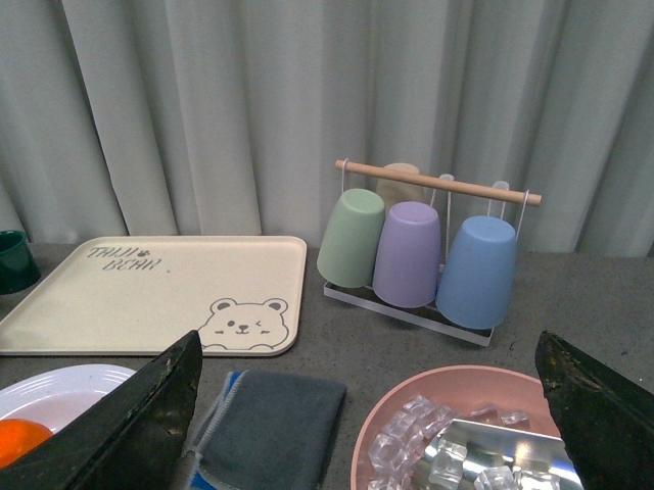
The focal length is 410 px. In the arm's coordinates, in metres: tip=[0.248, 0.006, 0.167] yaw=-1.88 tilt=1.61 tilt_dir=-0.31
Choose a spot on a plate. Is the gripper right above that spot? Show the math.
Plate: pixel (61, 388)
Where the gripper would land: below the image
Error right in the image ≈ -0.286 m
Error up in the image ≈ 0.217 m
Image right, in the arm's axes = (cos(yaw), sin(yaw)) = (cos(-1.88), sin(-1.88)) = (-0.304, -0.953)
Image up, in the arm's axes = (-sin(yaw), cos(yaw)) = (0.953, -0.304)
Move = error right × image right + error up × image up = -0.286 × (-0.304, -0.953) + 0.217 × (0.953, -0.304) = (0.294, 0.207) m
Target = tip + move = (0.248, 0.006) + (0.294, 0.207) = (0.542, 0.213) m
Distance to move = √(0.294² + 0.207²) = 0.360 m
Lined up (within 0.02 m)? 0.360 ≥ 0.02, so no
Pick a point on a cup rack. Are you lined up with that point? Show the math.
Cup rack: pixel (466, 187)
Where the gripper would land: below the image
Error right in the image ≈ 0.150 m
Error up in the image ≈ 0.375 m
Image right, in the arm's axes = (cos(yaw), sin(yaw)) = (cos(-1.88), sin(-1.88)) = (-0.304, -0.953)
Image up, in the arm's axes = (-sin(yaw), cos(yaw)) = (0.953, -0.304)
Move = error right × image right + error up × image up = 0.150 × (-0.304, -0.953) + 0.375 × (0.953, -0.304) = (0.312, -0.257) m
Target = tip + move = (0.248, 0.006) + (0.312, -0.257) = (0.560, -0.251) m
Distance to move = √(0.312² + (-0.257)²) = 0.404 m
Lined up (within 0.02 m)? 0.404 ≥ 0.02, so no
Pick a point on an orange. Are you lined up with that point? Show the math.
Orange: pixel (15, 438)
Where the gripper would land: below the image
Error right in the image ≈ -0.267 m
Error up in the image ≈ 0.138 m
Image right, in the arm's axes = (cos(yaw), sin(yaw)) = (cos(-1.88), sin(-1.88)) = (-0.304, -0.953)
Image up, in the arm's axes = (-sin(yaw), cos(yaw)) = (0.953, -0.304)
Move = error right × image right + error up × image up = -0.267 × (-0.304, -0.953) + 0.138 × (0.953, -0.304) = (0.213, 0.212) m
Target = tip + move = (0.248, 0.006) + (0.213, 0.212) = (0.461, 0.218) m
Distance to move = √(0.213² + 0.212²) = 0.301 m
Lined up (within 0.02 m)? 0.301 ≥ 0.02, so no
